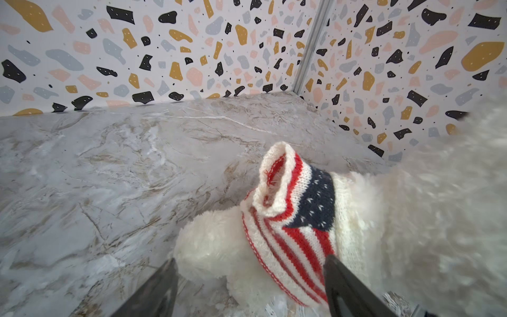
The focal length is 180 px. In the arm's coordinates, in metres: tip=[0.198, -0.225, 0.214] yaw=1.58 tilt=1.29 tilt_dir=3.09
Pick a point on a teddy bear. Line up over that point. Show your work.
Teddy bear: pixel (349, 217)
Where the gripper would land: below the picture
Gap right in the picture ≈ 0.078 m
Gap up in the picture ≈ 0.038 m
Picture right, in the arm's axes = (cos(yaw), sin(yaw)) = (cos(1.58), sin(1.58)) = (-0.009, 1.000)
Picture up, in the arm's axes = (-sin(yaw), cos(yaw)) = (-1.000, -0.009)
Move = gap right × picture right + gap up × picture up = 0.078 × (-0.009, 1.000) + 0.038 × (-1.000, -0.009) = (-0.039, 0.078) m
Target = tip + move = (0.198, -0.225) + (-0.039, 0.078) = (0.159, -0.147) m
Distance to move = √((-0.039)² + 0.078²) = 0.087 m
Already lined up (within 0.02 m)? 0.087 ≥ 0.02, so no
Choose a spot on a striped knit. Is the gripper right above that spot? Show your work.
Striped knit: pixel (287, 209)
Where the gripper would land: below the picture
Gap right in the picture ≈ 0.029 m
Gap up in the picture ≈ 0.039 m
Picture right, in the arm's axes = (cos(yaw), sin(yaw)) = (cos(1.58), sin(1.58)) = (-0.009, 1.000)
Picture up, in the arm's axes = (-sin(yaw), cos(yaw)) = (-1.000, -0.009)
Move = gap right × picture right + gap up × picture up = 0.029 × (-0.009, 1.000) + 0.039 × (-1.000, -0.009) = (-0.039, 0.029) m
Target = tip + move = (0.198, -0.225) + (-0.039, 0.029) = (0.159, -0.196) m
Distance to move = √((-0.039)² + 0.029²) = 0.049 m
Lined up (within 0.02 m)? 0.049 ≥ 0.02, so no
